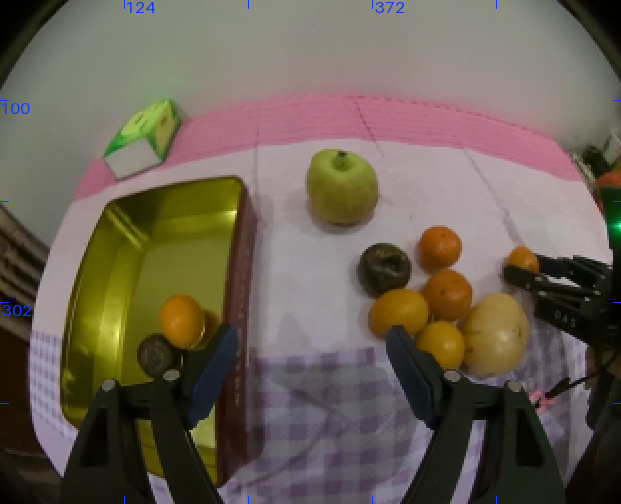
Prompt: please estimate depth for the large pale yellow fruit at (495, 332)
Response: 12.3 cm

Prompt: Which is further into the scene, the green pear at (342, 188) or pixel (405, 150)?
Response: pixel (405, 150)

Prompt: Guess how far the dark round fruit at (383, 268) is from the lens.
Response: 17.0 cm

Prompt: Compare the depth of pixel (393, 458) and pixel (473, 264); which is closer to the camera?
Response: pixel (393, 458)

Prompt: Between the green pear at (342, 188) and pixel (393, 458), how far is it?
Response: 20.8 cm

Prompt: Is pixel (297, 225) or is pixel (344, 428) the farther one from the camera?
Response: pixel (297, 225)

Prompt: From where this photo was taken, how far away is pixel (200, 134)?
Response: 30.8 cm

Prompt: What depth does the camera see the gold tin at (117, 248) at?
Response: 20.7 cm

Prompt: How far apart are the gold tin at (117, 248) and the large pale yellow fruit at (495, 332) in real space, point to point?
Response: 36.5 cm

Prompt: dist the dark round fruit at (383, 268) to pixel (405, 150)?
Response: 19.4 cm

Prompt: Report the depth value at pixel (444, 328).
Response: 14.1 cm

